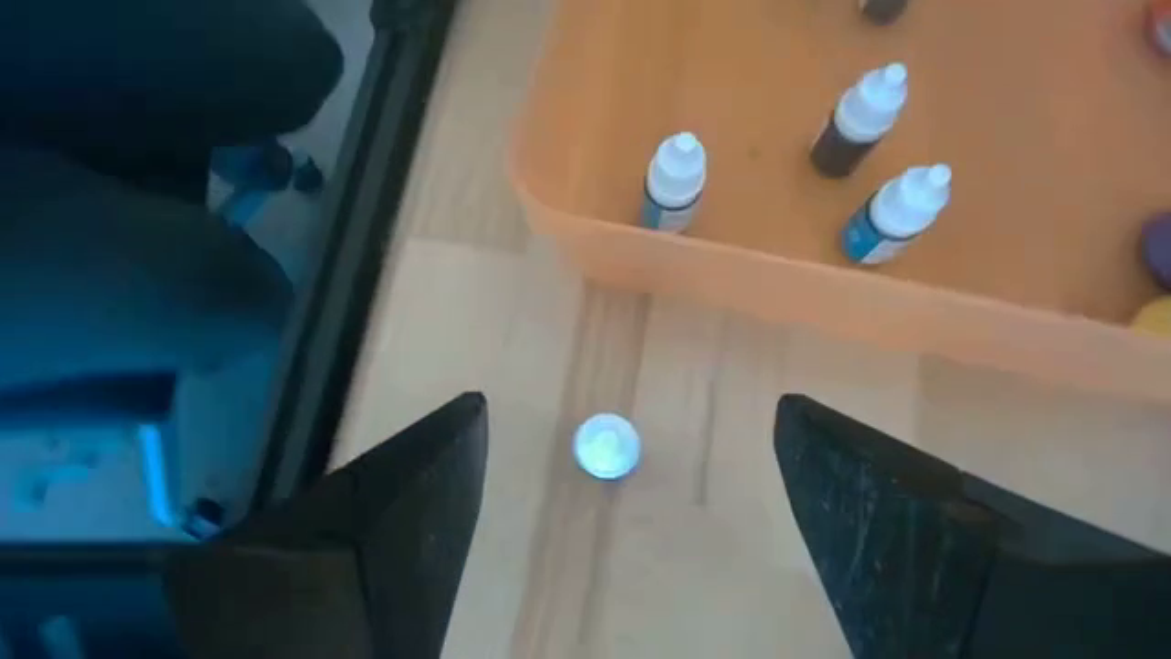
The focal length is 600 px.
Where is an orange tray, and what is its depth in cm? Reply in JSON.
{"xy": [709, 57], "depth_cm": 22.8}
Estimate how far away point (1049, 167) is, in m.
0.213
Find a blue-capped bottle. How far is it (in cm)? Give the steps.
Pixel: (897, 213)
Opposite edges: (880, 191), (917, 234)
Size in pixels = sqrt((917 - 880)^2 + (234 - 191)^2) = 57 px
Physical size ≈ 1.7 cm
Distance = focal length * physical size / size in pixels = 600 * 1.7 / 57 = 17.9 cm
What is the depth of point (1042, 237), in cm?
20.7
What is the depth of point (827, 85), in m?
0.223
